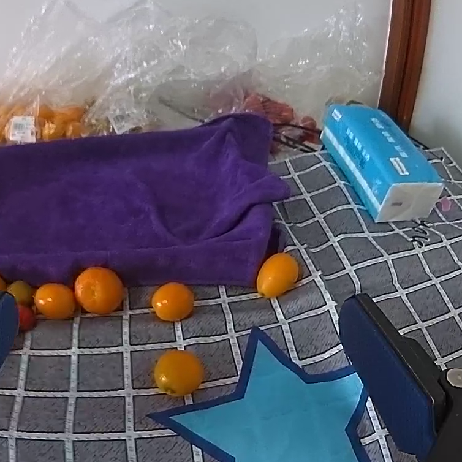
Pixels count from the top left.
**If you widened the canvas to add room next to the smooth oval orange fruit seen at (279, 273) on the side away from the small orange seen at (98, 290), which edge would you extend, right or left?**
right

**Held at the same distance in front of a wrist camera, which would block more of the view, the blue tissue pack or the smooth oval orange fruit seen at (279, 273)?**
the blue tissue pack

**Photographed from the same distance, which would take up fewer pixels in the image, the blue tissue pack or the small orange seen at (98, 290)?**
the small orange

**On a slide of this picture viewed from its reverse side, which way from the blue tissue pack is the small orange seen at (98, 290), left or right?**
right

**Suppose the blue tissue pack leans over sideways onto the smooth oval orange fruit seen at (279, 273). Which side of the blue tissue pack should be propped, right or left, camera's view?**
left

